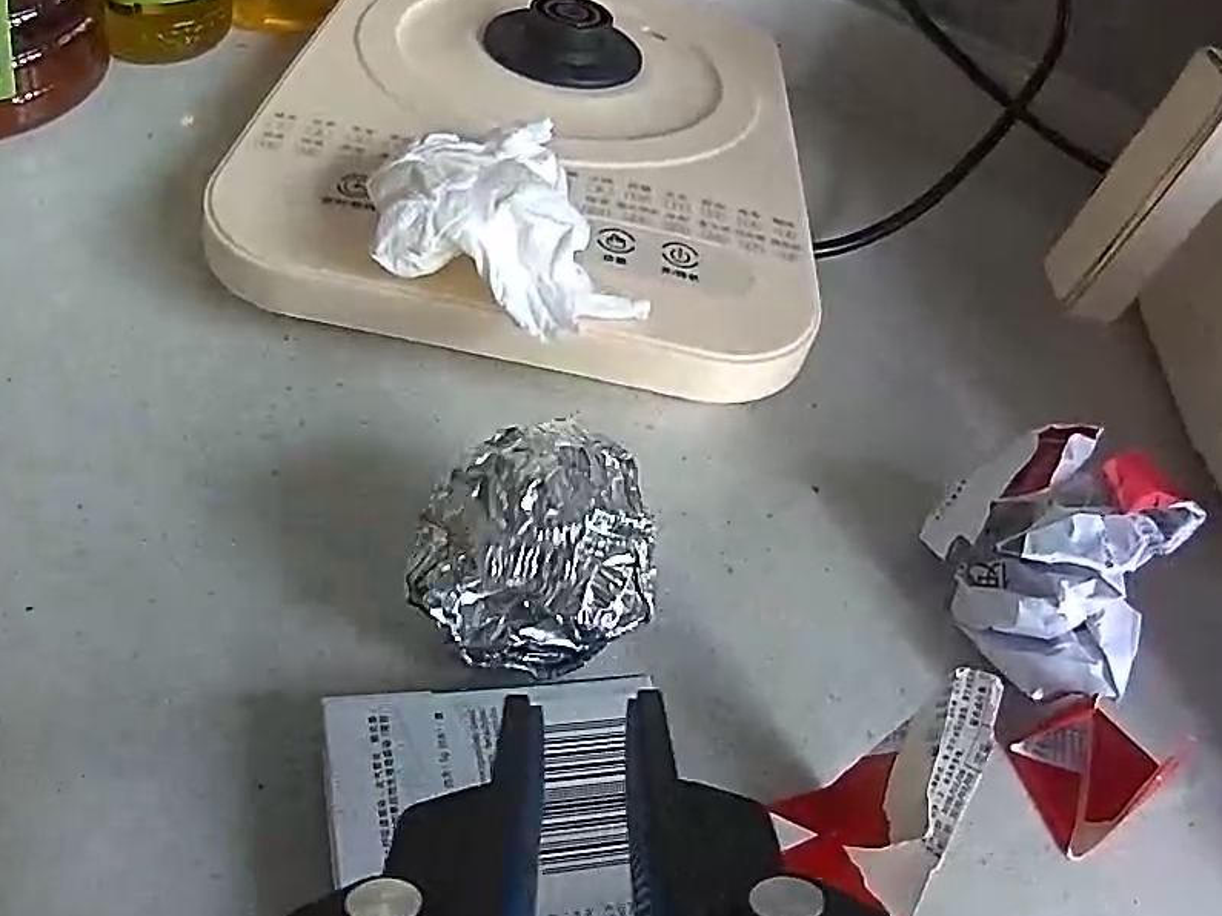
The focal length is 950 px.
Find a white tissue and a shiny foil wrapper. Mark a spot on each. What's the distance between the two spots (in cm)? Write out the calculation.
White tissue: pixel (495, 205), depth ≈ 21.0 cm
Shiny foil wrapper: pixel (529, 558), depth ≈ 16.2 cm
Difference in the image plane ≈ 7.8 cm
Depth difference = 21.0 - 16.2 = 4.8 cm
Total distance = sqrt(difference in the image plane^2 + depth difference^2) = sqrt(7.8^2 + 4.8^2) = 9.2 cm
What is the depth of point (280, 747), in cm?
17.6
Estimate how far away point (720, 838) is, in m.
0.09
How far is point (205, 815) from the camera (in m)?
0.16
